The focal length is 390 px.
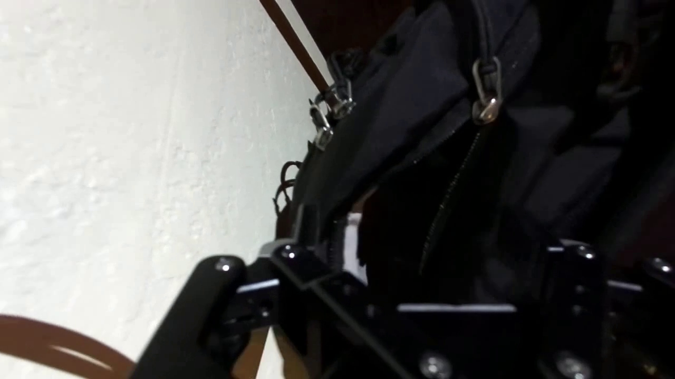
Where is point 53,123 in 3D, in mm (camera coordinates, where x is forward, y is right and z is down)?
(141, -105, -25)

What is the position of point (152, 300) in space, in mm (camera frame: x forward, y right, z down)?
(160, -77, 46)

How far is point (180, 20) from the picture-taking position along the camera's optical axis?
23.1 cm

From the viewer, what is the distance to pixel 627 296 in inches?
4.47

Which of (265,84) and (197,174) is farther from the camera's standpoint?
(265,84)

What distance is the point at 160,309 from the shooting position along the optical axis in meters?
0.161

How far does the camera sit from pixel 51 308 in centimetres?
12.4

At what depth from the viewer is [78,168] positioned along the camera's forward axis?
0.479ft

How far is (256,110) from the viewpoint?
0.954 feet

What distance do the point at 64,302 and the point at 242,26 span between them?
24.3cm

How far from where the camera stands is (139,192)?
0.169 m

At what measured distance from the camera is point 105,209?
15.2 centimetres

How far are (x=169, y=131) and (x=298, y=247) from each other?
116 millimetres

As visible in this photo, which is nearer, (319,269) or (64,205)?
(319,269)

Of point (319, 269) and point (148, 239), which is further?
point (148, 239)

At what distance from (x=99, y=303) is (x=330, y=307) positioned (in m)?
0.099

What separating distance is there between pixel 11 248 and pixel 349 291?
106 mm

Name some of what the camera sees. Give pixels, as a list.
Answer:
- backpack (407,110)
